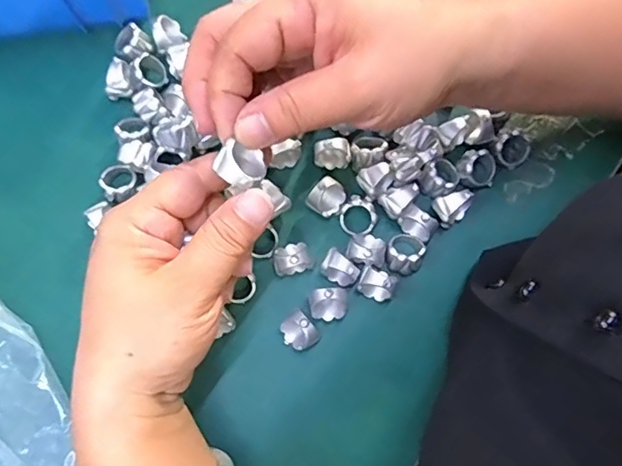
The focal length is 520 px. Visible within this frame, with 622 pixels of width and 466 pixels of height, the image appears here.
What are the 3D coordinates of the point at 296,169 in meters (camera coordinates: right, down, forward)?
(-0.009, -0.038, 0.317)

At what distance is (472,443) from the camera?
0.204 m

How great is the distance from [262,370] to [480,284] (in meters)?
0.126

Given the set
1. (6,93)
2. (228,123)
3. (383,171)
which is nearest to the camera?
(228,123)

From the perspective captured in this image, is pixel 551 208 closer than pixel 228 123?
No

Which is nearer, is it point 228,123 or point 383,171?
point 228,123

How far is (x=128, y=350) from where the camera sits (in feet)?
0.651

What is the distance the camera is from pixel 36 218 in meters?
0.310

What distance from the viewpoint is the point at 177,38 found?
1.091ft

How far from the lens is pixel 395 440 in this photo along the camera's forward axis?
280 mm

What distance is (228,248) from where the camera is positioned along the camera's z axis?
0.214 meters

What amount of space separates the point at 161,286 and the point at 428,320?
0.523ft

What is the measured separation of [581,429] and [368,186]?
0.170 m

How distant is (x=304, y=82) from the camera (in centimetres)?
20.9

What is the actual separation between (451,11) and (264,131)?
0.088 metres

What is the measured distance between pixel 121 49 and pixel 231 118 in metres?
0.157

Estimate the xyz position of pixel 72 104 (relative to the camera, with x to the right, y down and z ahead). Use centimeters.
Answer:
(-15.3, -8.1, 33.0)

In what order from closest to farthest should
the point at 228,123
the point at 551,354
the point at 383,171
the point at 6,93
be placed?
the point at 551,354 → the point at 228,123 → the point at 383,171 → the point at 6,93

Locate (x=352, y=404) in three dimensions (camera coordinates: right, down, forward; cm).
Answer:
(2.3, 9.5, 28.4)

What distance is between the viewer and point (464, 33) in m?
0.212

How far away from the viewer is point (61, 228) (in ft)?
1.018

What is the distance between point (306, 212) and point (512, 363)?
15.3 cm
